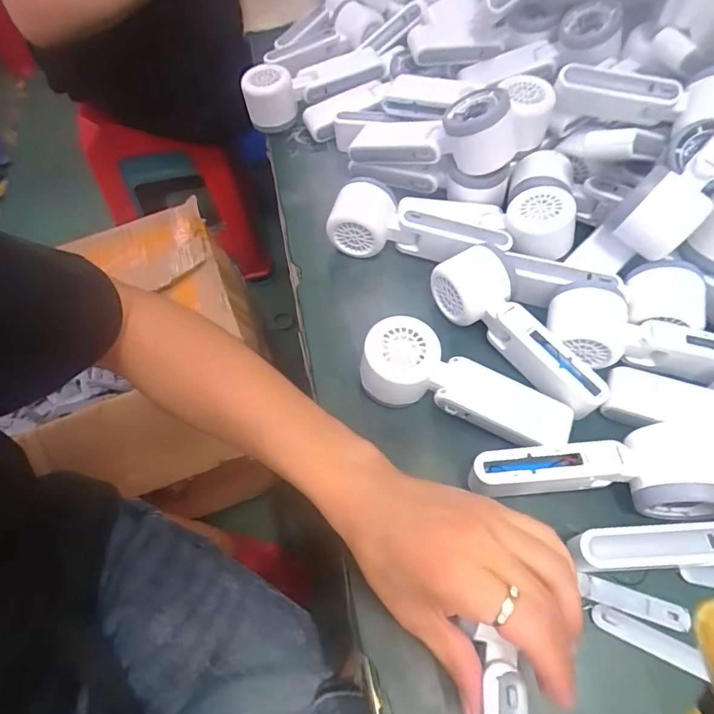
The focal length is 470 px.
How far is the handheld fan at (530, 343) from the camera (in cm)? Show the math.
Endpoints: (451, 256), (580, 419)
Real span: about 17.1 cm
Apparent span = sqrt((580 - 451)^2 + (419 - 256)^2) = 208 px
Distance from the camera = focal length * real span / apparent span = 470 * 17.1 / 208 = 38.6 cm
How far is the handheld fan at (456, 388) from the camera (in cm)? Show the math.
Endpoints: (363, 352), (573, 414)
Real span: about 17.3 cm
Apparent span = sqrt((573 - 363)^2 + (414 - 352)^2) = 219 px
Distance from the camera = focal length * real span / apparent span = 470 * 17.3 / 219 = 37.1 cm
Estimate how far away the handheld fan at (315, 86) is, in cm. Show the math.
Endpoints: (244, 99), (392, 57)
Real span: about 18.2 cm
Apparent span = sqrt((392 - 244)^2 + (99 - 57)^2) = 154 px
Distance from the camera = focal length * real span / apparent span = 470 * 18.2 / 154 = 55.5 cm
